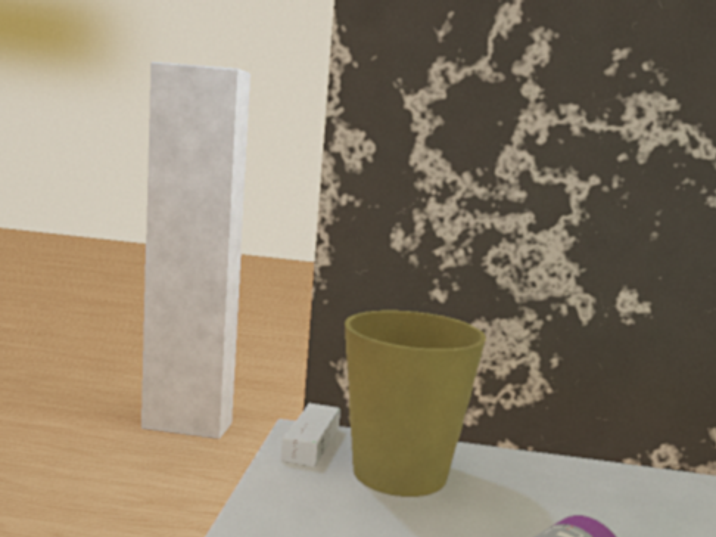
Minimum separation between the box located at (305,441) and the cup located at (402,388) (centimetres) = 2
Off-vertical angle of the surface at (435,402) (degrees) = 8
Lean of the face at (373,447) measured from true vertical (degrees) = 8
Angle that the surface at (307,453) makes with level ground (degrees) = 90
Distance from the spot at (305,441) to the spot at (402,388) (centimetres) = 9
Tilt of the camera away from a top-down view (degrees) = 79
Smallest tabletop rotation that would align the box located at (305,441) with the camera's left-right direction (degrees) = 78
